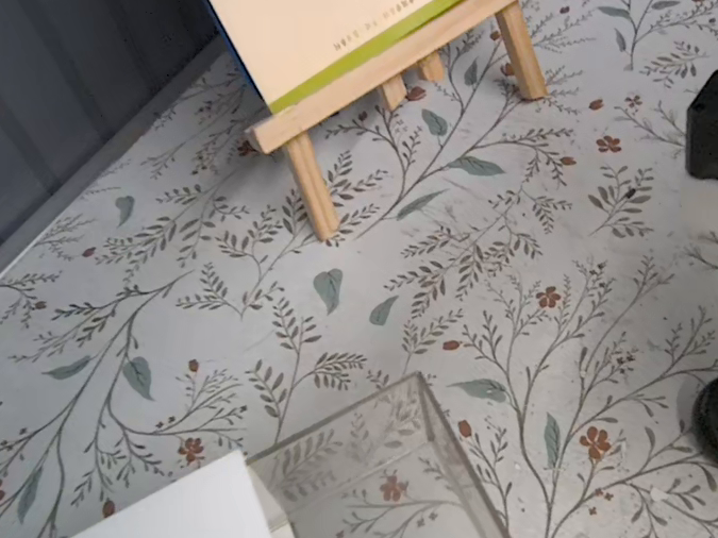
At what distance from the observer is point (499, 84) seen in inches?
20.58

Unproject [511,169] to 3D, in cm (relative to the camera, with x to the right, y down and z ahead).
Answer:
(10.3, -6.1, 46.8)

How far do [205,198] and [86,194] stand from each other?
0.086m

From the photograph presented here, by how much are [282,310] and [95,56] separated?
10.12 inches

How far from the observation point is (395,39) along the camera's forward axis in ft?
1.391

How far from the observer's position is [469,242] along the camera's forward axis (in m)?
0.440

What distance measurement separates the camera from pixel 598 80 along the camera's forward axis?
0.505 m

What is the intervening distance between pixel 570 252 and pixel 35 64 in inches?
14.98

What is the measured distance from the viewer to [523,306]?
1.322 ft

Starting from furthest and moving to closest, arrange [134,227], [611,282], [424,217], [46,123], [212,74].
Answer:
[212,74]
[46,123]
[134,227]
[424,217]
[611,282]

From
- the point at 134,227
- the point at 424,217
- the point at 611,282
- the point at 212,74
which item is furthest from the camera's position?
the point at 212,74

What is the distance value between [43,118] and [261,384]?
0.876 ft

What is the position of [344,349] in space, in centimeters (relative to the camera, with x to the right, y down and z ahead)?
(-0.6, 4.4, 41.3)

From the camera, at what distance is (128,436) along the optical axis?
1.340 feet

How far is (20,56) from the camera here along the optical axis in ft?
1.724

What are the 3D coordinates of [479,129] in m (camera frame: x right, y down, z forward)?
(0.087, -0.090, 0.498)

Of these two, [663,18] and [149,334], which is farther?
[663,18]

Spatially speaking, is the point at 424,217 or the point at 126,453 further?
the point at 424,217

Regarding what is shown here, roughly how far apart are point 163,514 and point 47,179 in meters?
0.410

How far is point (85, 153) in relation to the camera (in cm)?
58.7

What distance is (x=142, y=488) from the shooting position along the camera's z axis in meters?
0.387

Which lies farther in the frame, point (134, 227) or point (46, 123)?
point (46, 123)

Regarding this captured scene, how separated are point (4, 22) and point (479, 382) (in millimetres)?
376
